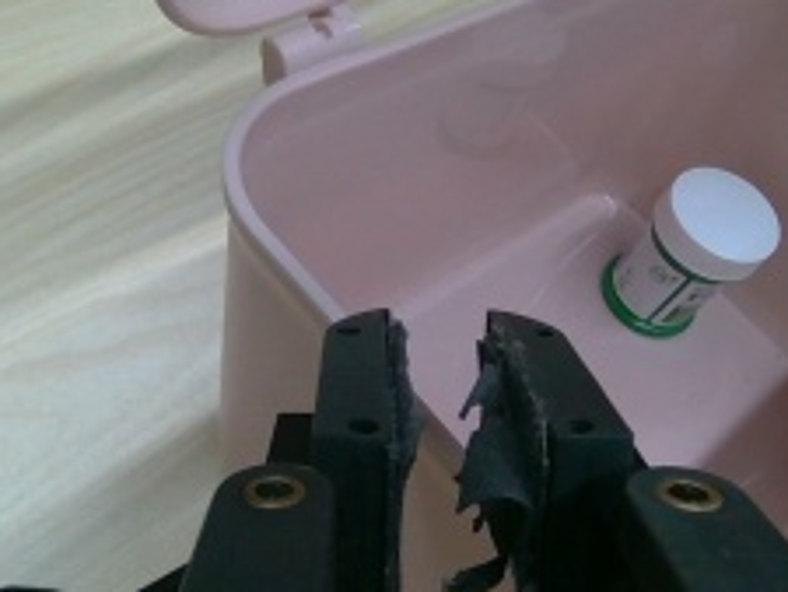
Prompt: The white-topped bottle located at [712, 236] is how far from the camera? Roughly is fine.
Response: The distance between the lens and the white-topped bottle located at [712, 236] is 0.25 meters.

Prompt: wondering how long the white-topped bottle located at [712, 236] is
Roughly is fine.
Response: Along its longest axis, the white-topped bottle located at [712, 236] measures 0.07 meters.

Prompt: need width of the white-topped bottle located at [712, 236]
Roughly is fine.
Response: Width-wise, the white-topped bottle located at [712, 236] comes in at 0.03 meters.

